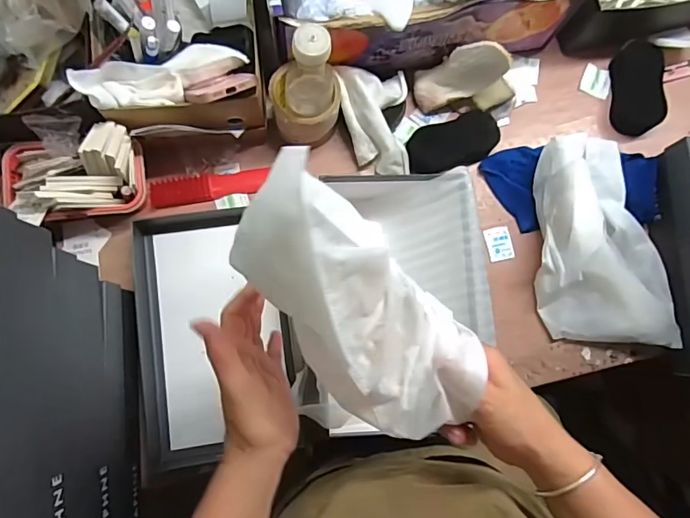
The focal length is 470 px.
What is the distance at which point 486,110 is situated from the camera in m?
0.65

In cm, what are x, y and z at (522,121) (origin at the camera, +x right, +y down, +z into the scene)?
(25.7, -19.8, 68.3)

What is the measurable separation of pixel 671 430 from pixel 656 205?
778 millimetres

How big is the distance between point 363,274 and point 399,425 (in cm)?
12.8

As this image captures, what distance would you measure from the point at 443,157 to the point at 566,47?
0.832ft

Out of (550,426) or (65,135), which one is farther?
(65,135)

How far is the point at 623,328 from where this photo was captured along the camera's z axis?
59.9 cm

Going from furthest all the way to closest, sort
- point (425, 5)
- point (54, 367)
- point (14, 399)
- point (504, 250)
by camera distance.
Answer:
point (504, 250) > point (425, 5) > point (54, 367) > point (14, 399)

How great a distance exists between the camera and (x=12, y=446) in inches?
13.14

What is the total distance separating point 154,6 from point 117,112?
0.429 feet

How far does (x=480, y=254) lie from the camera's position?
55.0cm

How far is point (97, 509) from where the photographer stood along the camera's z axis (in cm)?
44.5

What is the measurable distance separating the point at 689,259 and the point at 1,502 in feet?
2.41

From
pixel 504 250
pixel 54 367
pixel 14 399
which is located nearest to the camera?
pixel 14 399

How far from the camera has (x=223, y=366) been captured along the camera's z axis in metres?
0.34

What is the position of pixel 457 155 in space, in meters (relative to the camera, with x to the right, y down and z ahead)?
(0.155, -0.143, 0.653)

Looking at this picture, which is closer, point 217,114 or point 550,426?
point 550,426

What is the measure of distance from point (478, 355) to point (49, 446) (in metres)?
0.34

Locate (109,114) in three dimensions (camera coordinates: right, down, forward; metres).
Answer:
(-0.272, -0.166, 0.546)

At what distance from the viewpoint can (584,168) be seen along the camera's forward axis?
59.9cm

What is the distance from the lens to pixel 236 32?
1.924ft

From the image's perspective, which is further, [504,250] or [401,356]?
[504,250]

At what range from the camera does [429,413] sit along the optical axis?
354mm
